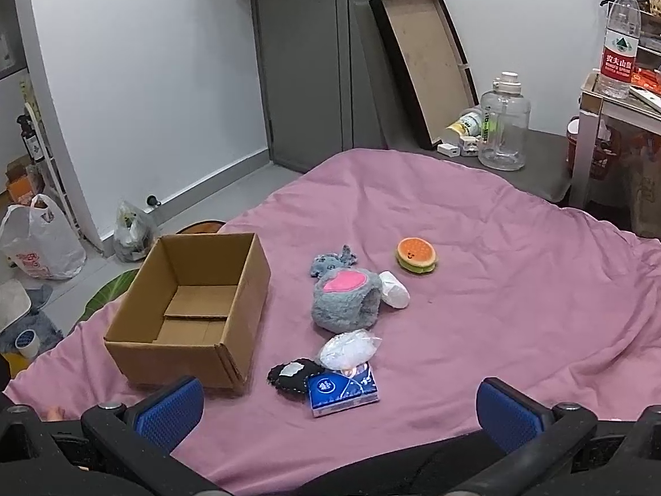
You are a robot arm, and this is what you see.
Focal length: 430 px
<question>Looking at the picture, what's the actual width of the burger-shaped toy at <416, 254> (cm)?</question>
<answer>6.3 cm</answer>
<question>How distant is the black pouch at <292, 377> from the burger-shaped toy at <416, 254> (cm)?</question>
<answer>27.1 cm</answer>
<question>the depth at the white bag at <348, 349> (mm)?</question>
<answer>476 mm</answer>
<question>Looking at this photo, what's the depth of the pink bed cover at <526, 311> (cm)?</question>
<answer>54.0 cm</answer>
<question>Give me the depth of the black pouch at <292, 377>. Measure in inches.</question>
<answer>18.7 in</answer>
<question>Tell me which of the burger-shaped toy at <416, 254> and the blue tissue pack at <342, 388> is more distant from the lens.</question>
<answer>the burger-shaped toy</answer>
